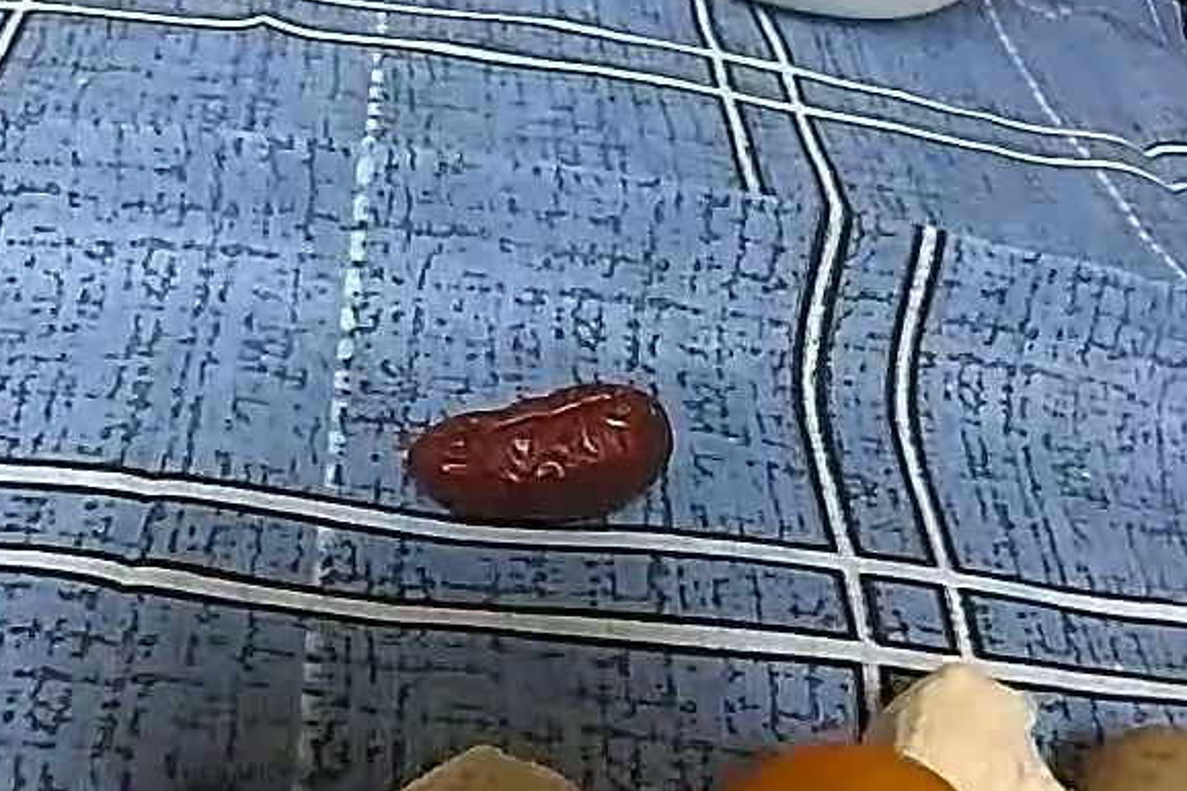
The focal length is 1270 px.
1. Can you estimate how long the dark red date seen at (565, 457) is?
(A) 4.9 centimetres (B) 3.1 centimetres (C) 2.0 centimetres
B
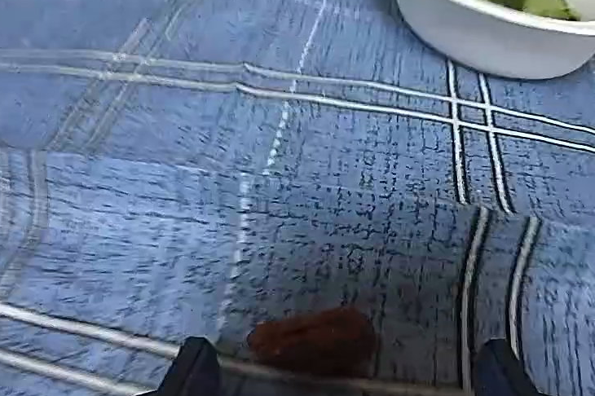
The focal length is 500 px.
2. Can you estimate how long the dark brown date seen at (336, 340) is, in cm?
3.1 centimetres
